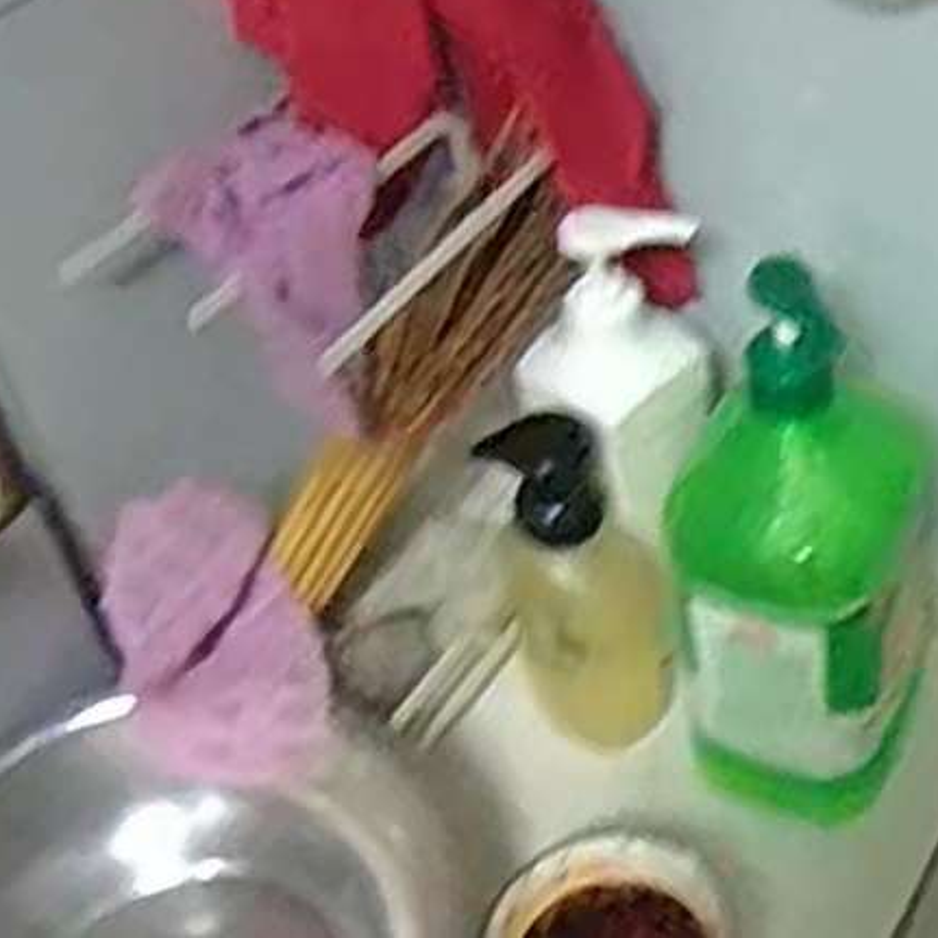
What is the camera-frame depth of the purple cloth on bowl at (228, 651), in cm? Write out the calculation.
Opposite edges: (175, 483), (257, 788)
Real span across the line of sight ≈ 15.3 cm
Apparent span = √((257 - 175)² + (788 - 483)²) = 316 px
Focal length ≈ 1570 px
Depth = focal length · real span / apparent span = 1570 · 15.3 / 316 = 76.0 cm
